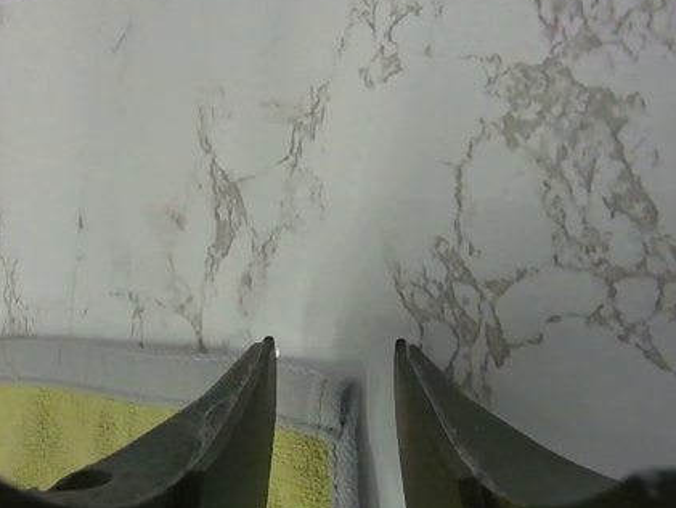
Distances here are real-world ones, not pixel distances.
Any idea how far point column 204, row 135 is from point column 71, row 129? A rough figure will do. Spell it out.
Seven centimetres.
Any idea how far point column 609, row 434 is from point column 341, row 122? A rough figure will do. Spell it out.
Ten centimetres.
Any idea how far point column 98, row 336 is from point column 177, row 418? A rough figure will do. Spell it out.
Thirteen centimetres.
